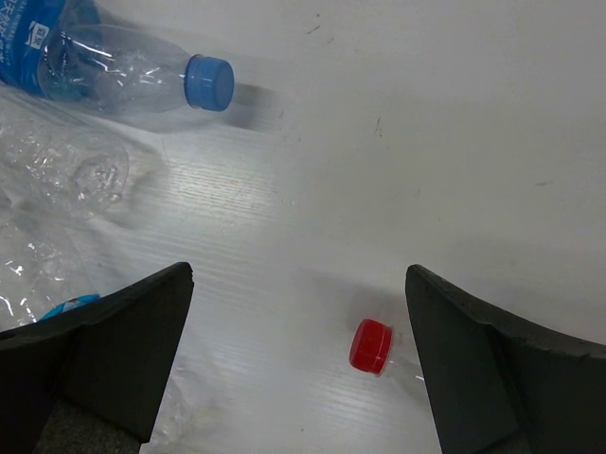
the point at [201, 307] observed depth (inches) = 10.7
depth at the point at [386, 186] (inches) = 10.4
the point at [563, 159] depth from viewpoint (inches) = 10.1
distance from camera to the point at [373, 25] (inches) = 10.5
the point at [358, 235] camera depth (inches) = 10.5
measured distance the point at [34, 152] to the point at [358, 235] (inches) = 10.0
measured depth of the point at [34, 152] (inches) = 11.1
depth of the point at [190, 223] (inches) = 10.8
